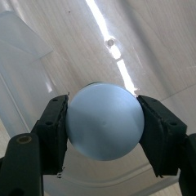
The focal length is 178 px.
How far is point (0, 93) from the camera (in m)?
0.176
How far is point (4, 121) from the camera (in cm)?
17.8
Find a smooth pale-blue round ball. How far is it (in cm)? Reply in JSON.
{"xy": [104, 121], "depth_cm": 8.4}
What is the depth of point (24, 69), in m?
0.173
